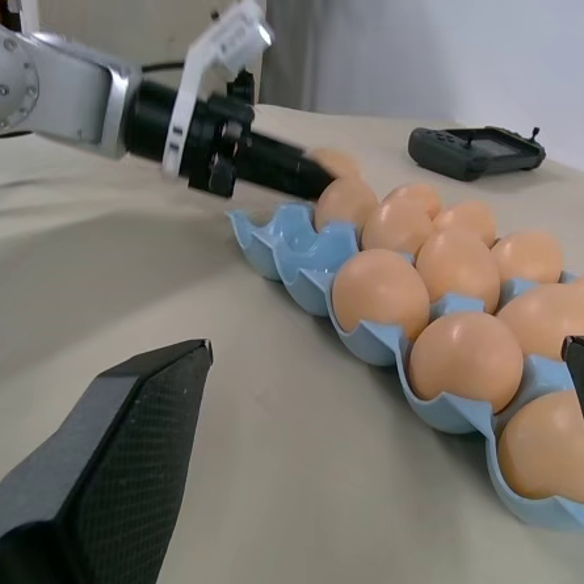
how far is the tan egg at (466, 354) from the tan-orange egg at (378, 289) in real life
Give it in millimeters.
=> 50
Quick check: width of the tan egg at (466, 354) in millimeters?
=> 44
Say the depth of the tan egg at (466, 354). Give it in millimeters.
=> 201
